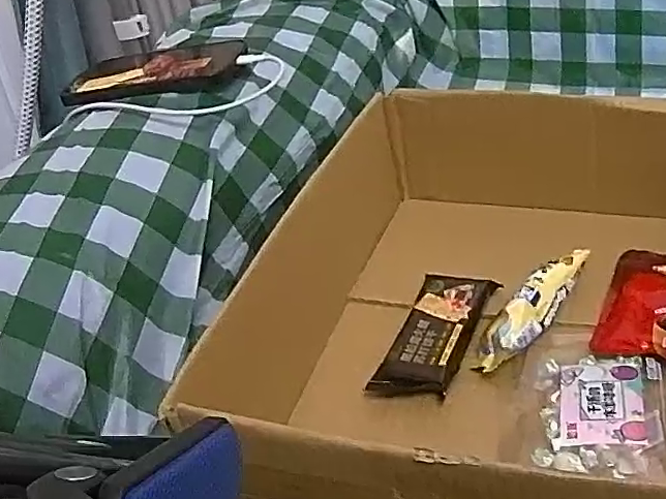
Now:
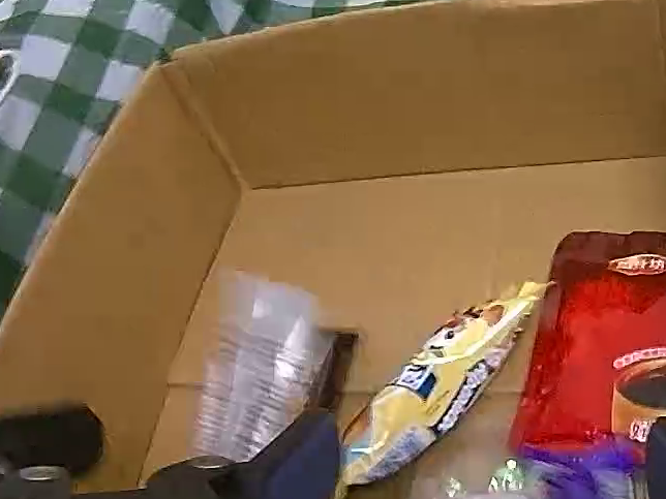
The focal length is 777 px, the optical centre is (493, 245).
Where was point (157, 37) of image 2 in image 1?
[351, 82]
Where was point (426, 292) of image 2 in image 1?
[536, 270]
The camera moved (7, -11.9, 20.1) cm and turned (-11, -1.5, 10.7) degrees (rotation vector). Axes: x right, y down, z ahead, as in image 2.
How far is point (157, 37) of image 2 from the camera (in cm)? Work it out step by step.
Match in image 1: (351, 82)
Lens distortion: too large to triangulate
Depth by eye ≈ 46.9 cm
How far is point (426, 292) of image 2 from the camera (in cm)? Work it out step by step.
Match in image 1: (536, 270)
Lens distortion: small
Without the rotation = (536, 270) rotated by (11, 1.5, -10.7) degrees = (547, 110)
Parallax in y = 110 - 292 = -182 px
Pixels from centre = 110 - 245 = -135 px
Depth = (focal length × move down - pixels from centre × move ahead) / parallax = (777 × (-11.9) - (-135) × 20.1) / (-182) = (-9246.3 - (-2713.5)) / (-182) = -6532.8 / (-182) = 35.9 cm
